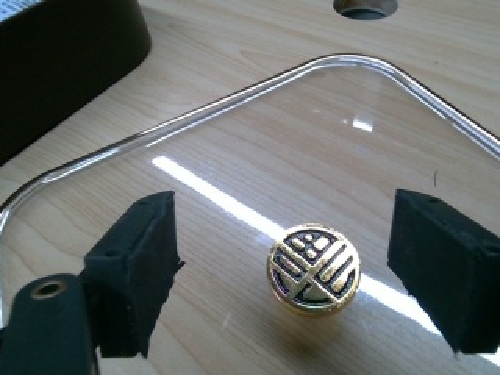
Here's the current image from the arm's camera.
Let's figure out how wide the gold round knob is. -> 1.2 inches
